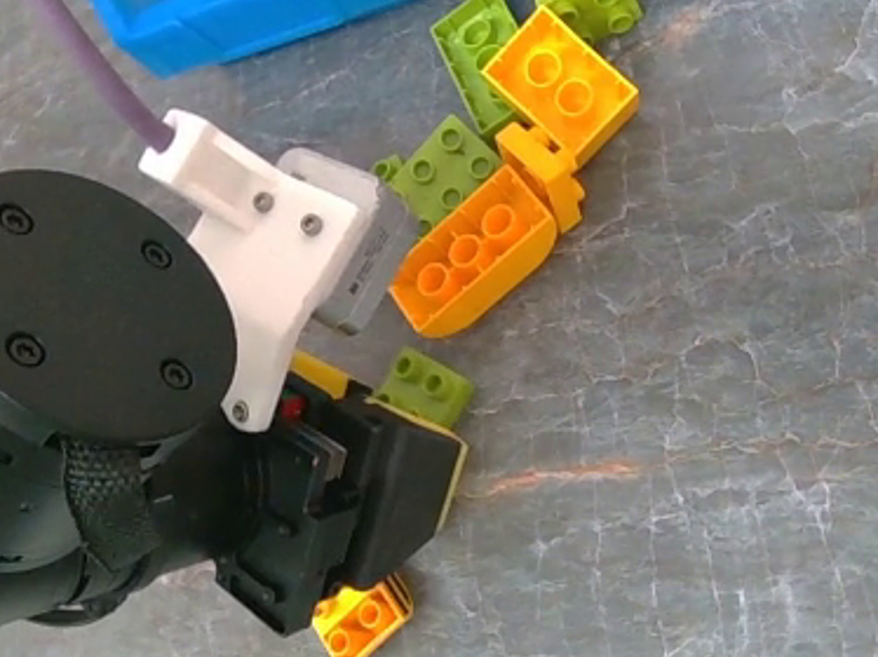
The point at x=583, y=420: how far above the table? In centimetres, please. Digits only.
0.0

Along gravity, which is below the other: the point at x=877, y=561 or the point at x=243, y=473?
point at x=877, y=561

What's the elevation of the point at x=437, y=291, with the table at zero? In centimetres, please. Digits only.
2.2

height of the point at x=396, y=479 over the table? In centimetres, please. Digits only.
6.7

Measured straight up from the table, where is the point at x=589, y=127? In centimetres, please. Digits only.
2.2

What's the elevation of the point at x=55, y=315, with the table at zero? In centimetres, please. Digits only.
20.7

